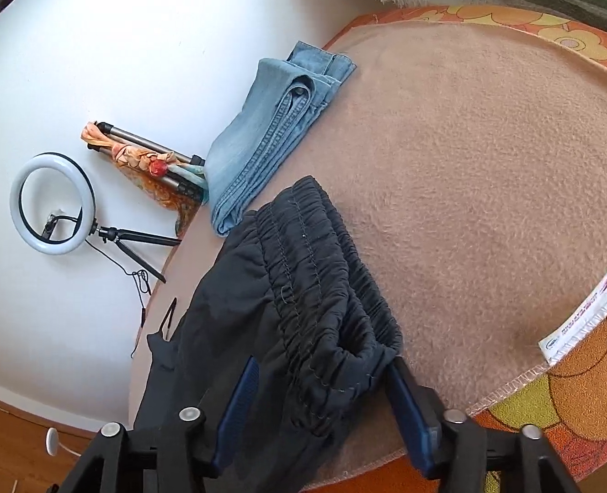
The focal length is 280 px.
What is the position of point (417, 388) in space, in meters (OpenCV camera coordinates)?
(0.038, 0.047, 0.080)

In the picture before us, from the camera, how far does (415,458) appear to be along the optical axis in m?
0.060

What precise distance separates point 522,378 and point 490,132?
118mm

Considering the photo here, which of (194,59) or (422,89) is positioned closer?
(422,89)

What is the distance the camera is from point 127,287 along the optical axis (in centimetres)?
68.7

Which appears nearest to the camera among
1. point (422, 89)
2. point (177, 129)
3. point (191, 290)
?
point (422, 89)

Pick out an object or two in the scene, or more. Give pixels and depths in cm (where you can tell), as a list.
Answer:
- gathered waistband (315, 289)
- tan blanket (498, 176): 10.5 cm

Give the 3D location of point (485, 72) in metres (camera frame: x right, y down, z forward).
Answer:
(0.115, -0.121, 0.130)

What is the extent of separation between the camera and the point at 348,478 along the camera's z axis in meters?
0.096

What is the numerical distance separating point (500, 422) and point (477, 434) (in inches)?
0.98

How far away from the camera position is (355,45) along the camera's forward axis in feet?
1.013

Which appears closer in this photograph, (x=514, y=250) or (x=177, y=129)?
(x=514, y=250)

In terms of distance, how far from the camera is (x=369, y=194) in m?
0.168

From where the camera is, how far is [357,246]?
0.158 meters

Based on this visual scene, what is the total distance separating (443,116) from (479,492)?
0.595 ft

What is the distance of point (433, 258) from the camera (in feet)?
0.384

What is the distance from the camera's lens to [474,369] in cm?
8.2

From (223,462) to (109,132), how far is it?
563mm
